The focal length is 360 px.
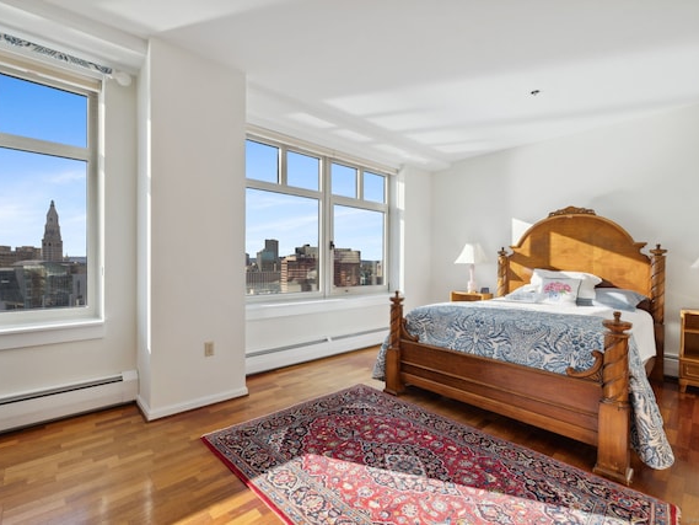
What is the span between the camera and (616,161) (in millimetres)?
3564

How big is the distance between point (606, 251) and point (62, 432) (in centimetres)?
463

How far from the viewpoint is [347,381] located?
3.17m

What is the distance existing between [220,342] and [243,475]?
3.79ft

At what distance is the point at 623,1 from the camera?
1.94m

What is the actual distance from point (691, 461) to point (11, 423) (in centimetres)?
391

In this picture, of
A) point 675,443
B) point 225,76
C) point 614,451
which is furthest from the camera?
point 225,76

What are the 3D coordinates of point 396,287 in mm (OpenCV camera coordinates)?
(647, 338, 4947)

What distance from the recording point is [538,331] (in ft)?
7.18

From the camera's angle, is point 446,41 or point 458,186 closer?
point 446,41

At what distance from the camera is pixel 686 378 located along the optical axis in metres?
2.87

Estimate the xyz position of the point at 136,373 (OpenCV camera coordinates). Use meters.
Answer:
(-1.59, 0.83, 2.73)

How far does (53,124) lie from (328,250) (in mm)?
2631

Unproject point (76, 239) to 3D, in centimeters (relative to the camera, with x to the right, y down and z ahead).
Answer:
(-198, -17, 266)

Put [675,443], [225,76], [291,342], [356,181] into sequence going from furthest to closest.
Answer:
[356,181]
[291,342]
[225,76]
[675,443]

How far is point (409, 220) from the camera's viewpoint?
4.94m

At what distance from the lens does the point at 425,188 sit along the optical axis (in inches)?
203

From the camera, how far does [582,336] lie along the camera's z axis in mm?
2019

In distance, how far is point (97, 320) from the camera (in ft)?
8.66

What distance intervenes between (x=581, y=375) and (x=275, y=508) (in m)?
1.69

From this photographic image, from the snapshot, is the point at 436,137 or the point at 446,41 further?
the point at 436,137

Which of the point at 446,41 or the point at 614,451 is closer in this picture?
the point at 614,451

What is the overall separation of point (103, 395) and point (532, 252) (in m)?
4.18
